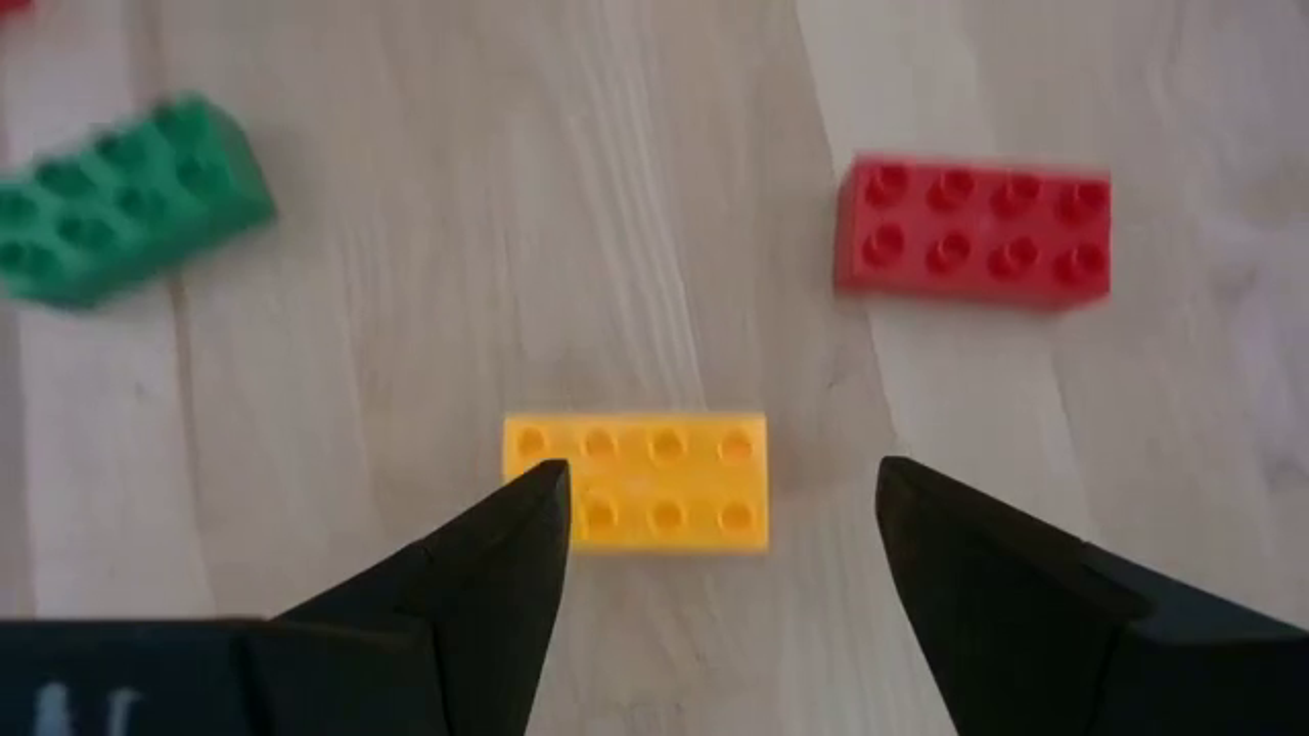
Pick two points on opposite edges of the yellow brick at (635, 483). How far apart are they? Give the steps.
Real span ≈ 3.2 cm
Edge pixels: (635, 414), (635, 550)
Span in pixels = 550 - 414 = 136 px
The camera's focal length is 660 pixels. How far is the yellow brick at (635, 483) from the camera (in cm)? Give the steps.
Distance = focal length · real span / span in pixels = 660 · 3.2 / 136 = 15.5 cm
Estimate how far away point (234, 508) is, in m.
0.176
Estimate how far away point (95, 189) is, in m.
0.167
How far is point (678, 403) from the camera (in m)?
0.177
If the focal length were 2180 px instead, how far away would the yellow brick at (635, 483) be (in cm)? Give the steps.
Distance = focal length · real span / span in pixels = 2180 · 3.2 / 136 = 51.3 cm
